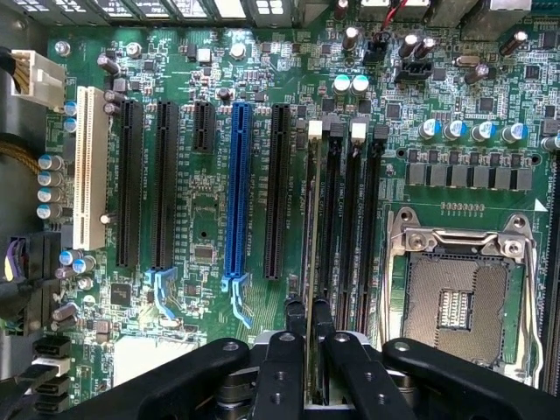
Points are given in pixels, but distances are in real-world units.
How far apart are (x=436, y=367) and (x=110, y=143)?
0.186 m

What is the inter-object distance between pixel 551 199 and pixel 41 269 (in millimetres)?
267

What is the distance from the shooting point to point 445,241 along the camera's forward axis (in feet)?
0.569

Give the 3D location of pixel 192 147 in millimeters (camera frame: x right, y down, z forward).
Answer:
(-45, -35, 179)

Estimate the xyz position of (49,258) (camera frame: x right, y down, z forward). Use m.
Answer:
(-0.125, 0.024, 0.186)

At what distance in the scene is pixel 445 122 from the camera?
174 mm

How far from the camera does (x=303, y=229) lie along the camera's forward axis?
183mm

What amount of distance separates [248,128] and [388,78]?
0.076 meters

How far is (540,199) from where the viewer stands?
172 millimetres

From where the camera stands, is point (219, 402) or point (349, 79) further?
point (349, 79)

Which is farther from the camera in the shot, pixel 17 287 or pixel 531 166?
pixel 531 166

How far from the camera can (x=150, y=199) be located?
0.190 meters

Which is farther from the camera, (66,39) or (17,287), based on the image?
(66,39)

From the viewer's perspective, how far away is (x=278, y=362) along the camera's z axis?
0.303 ft

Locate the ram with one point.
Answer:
(310, 236)

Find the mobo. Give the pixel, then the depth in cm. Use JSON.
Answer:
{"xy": [202, 236], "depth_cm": 18.9}

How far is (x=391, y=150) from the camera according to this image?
178 mm

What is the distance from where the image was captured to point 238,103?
174 mm

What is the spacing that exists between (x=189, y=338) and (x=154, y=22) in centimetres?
17.4
